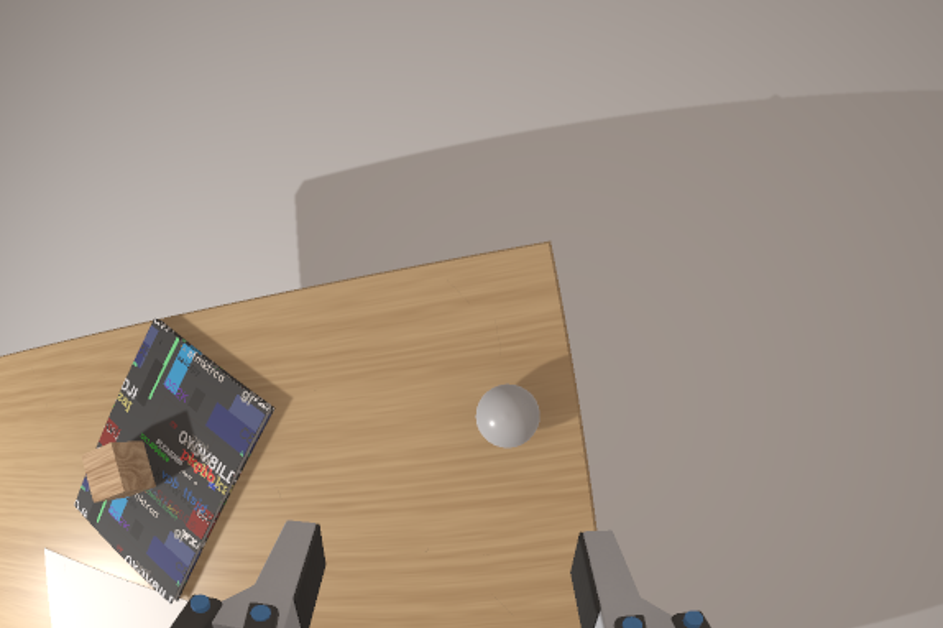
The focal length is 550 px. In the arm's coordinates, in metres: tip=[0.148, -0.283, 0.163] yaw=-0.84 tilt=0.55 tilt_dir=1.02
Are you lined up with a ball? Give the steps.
Ball: at (508, 416)
Spot straight below the gripper: (507, 469)
Gap right in the image ≈ 0.002 m
Gap up in the image ≈ 0.034 m
Image right, in the arm's axes = (cos(yaw), sin(yaw)) = (cos(-0.84), sin(-0.84)) = (0.667, -0.745)
Image up, in the arm's axes = (-sin(yaw), cos(yaw)) = (0.745, 0.667)
Move = gap right × image right + gap up × image up = 0.002 × (0.667, -0.745) + 0.034 × (0.745, 0.667) = (0.027, 0.021) m
New position = tip + move = (0.148, -0.283) + (0.027, 0.021) = (0.175, -0.262) m
Distance to move = √(0.027² + 0.021²) = 0.034 m
Lined up (within 0.02 m)? 0.034 ≥ 0.02, so no
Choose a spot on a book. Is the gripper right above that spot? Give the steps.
Book: at (183, 452)
Spot straight below the gripper: (507, 469)
Gap right in the image ≈ -0.237 m
Gap up in the image ≈ -0.008 m (measured parallel to the ground, though from here the point appears above the landing spot)
Image right, in the arm's axes = (cos(yaw), sin(yaw)) = (cos(-0.84), sin(-0.84)) = (0.667, -0.745)
Image up, in the arm's axes = (-sin(yaw), cos(yaw)) = (0.745, 0.667)
Move = gap right × image right + gap up × image up = -0.237 × (0.667, -0.745) + (-0.008) × (0.745, 0.667) = (-0.164, 0.171) m
New position = tip + move = (0.148, -0.283) + (-0.164, 0.171) = (-0.016, -0.112) m
Distance to move = √((-0.164)² + 0.171²) = 0.237 m
Lined up (within 0.02 m)? 0.237 ≥ 0.02, so no
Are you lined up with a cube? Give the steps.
Cube: at (117, 471)
Spot straight below the gripper: (507, 469)
Gap right in the image ≈ -0.271 m
Gap up in the image ≈ -0.024 m
Image right, in the arm's axes = (cos(yaw), sin(yaw)) = (cos(-0.84), sin(-0.84)) = (0.667, -0.745)
Image up, in the arm's axes = (-sin(yaw), cos(yaw)) = (0.745, 0.667)
Move = gap right × image right + gap up × image up = -0.271 × (0.667, -0.745) + (-0.024) × (0.745, 0.667) = (-0.199, 0.186) m
New position = tip + move = (0.148, -0.283) + (-0.199, 0.186) = (-0.051, -0.097) m
Distance to move = √((-0.199)² + 0.186²) = 0.272 m
Lined up (within 0.02 m)? 0.272 ≥ 0.02, so no
